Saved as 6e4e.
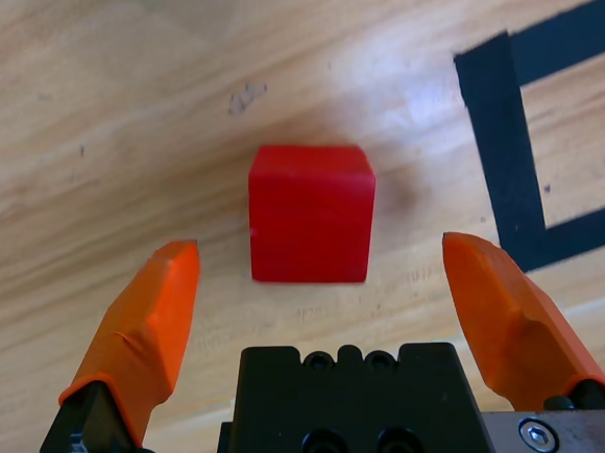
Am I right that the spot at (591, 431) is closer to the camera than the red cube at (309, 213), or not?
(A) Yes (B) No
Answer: A
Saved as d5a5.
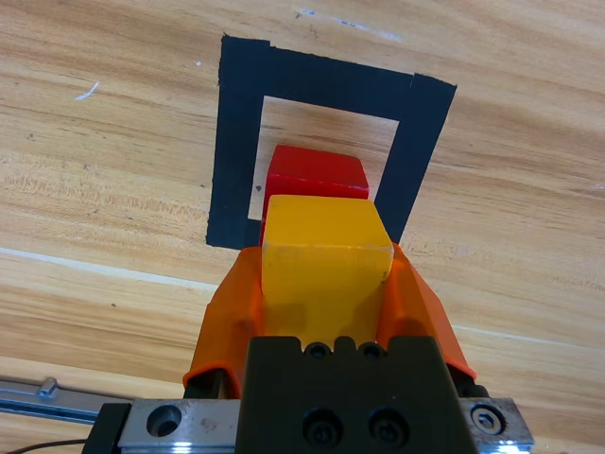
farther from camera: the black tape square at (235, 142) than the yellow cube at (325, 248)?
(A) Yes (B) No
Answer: A
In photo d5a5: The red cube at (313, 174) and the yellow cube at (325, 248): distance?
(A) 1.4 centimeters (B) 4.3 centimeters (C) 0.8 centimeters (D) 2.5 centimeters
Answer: B
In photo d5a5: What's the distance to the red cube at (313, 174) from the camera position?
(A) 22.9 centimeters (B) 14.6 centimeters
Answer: B
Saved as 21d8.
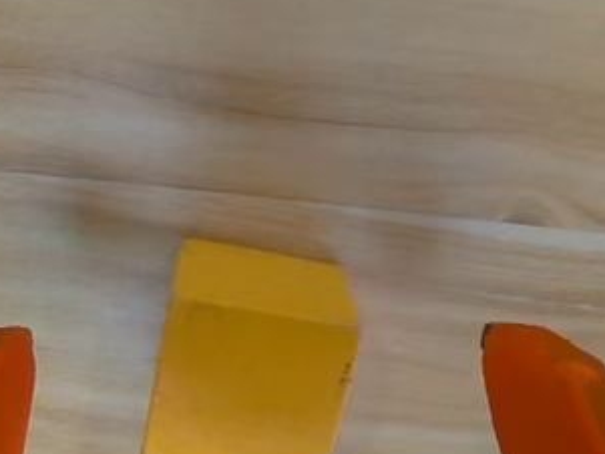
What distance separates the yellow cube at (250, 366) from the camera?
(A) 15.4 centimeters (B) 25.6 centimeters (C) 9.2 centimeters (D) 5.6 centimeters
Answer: A
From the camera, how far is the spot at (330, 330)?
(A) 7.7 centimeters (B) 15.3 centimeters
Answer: B
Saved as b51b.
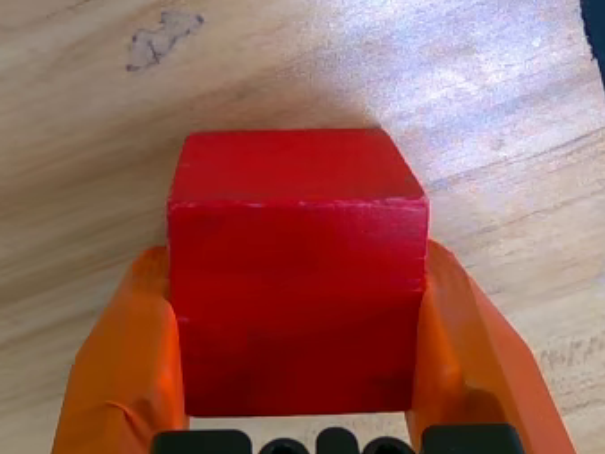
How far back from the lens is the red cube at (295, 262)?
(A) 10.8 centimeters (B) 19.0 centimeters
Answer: A
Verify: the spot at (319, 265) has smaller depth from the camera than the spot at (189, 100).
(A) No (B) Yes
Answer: B
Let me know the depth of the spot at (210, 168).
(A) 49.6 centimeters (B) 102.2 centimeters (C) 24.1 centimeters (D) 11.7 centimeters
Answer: D
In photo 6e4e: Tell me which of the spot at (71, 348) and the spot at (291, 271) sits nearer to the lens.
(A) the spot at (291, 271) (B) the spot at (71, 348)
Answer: A
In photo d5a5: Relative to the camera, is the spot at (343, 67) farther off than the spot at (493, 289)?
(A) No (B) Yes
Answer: A
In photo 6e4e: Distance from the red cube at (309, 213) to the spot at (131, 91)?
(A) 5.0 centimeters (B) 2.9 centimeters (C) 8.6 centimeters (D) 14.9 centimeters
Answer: C
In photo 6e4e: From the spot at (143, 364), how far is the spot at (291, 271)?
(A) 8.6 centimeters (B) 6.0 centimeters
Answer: B
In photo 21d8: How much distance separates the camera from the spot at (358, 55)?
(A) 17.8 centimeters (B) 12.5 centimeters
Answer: A
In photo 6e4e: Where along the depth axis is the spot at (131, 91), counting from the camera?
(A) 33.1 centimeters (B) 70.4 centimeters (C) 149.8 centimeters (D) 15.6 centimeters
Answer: D
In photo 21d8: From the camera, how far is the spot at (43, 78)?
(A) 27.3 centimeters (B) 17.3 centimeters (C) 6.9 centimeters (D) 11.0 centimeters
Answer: B
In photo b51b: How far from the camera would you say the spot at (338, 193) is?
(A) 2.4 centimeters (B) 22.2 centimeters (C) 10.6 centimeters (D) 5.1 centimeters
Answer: C
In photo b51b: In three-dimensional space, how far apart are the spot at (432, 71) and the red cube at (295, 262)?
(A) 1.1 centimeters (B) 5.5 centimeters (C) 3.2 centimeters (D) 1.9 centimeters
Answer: B
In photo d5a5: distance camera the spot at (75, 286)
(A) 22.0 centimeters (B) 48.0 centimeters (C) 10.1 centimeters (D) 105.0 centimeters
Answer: A
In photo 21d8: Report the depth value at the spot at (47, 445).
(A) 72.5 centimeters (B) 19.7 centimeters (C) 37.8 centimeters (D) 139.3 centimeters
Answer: B
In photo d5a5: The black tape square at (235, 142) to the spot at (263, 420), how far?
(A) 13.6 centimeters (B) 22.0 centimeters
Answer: A
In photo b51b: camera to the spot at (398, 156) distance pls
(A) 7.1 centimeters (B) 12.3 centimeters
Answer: B
